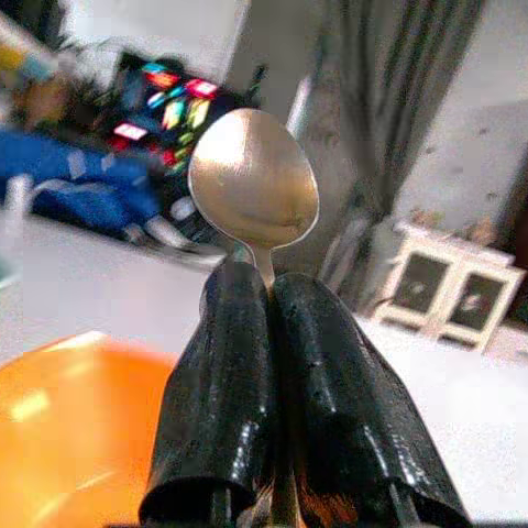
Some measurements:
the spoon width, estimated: 0.043 meters
